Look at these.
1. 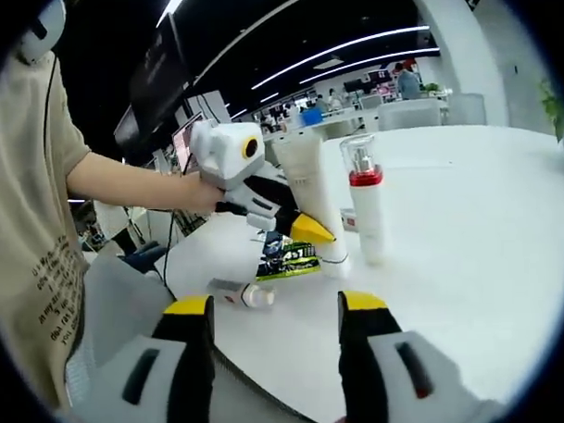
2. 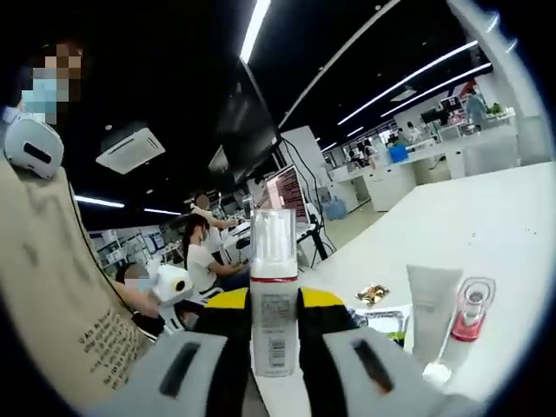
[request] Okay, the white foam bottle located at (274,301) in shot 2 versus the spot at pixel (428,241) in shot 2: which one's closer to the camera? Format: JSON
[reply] {"result": "white foam bottle located at (274,301) in shot 2"}
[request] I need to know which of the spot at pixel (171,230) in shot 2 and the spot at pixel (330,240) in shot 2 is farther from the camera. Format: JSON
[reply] {"result": "spot at pixel (171,230) in shot 2"}
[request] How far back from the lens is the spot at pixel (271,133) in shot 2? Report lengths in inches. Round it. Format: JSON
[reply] {"result_in": 19}
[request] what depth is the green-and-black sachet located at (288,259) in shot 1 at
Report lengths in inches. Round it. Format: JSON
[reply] {"result_in": 12}
